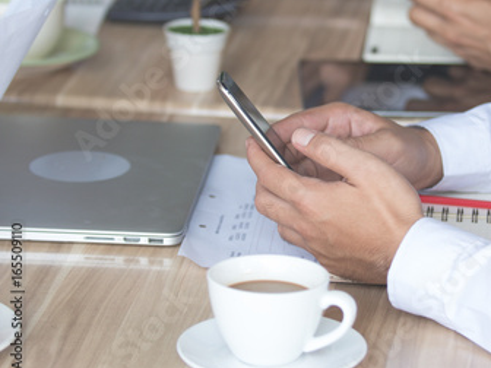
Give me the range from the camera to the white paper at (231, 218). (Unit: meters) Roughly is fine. 1.23m.
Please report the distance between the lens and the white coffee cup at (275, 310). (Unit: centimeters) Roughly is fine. 98cm.
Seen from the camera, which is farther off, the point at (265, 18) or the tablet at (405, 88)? The point at (265, 18).
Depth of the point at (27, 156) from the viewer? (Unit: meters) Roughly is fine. 1.27m.
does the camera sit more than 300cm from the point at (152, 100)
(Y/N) N.
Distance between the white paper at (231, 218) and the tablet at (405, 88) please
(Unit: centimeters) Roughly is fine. 37cm.
